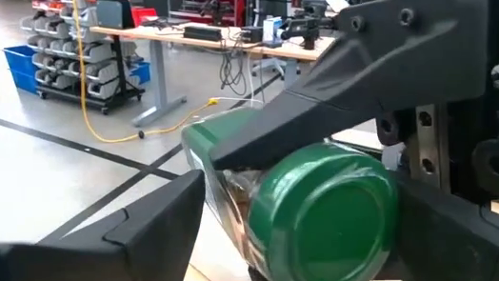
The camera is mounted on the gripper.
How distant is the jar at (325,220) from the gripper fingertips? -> 1.3 inches
